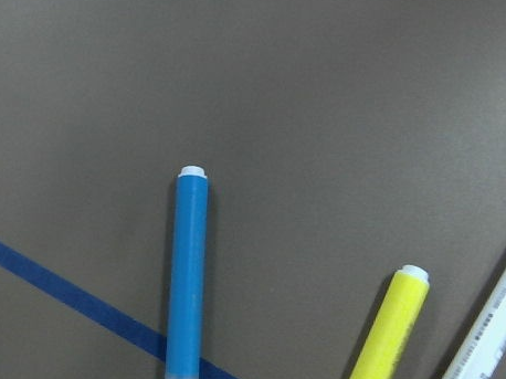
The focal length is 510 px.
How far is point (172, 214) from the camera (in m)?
0.26
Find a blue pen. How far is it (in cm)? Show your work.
Location: (189, 287)
Edges: (170, 286), (203, 288)
Size in pixels = √((203 − 170)² + (288 − 286)²) = 33 px
True size ≈ 1.5 cm
Distance = focal length × true size ÷ size in pixels = 510 × 1.5 ÷ 33 = 23.2 cm
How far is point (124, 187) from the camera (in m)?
0.26
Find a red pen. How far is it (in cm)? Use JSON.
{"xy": [501, 330], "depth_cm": 22.3}
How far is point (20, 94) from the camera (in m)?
0.28
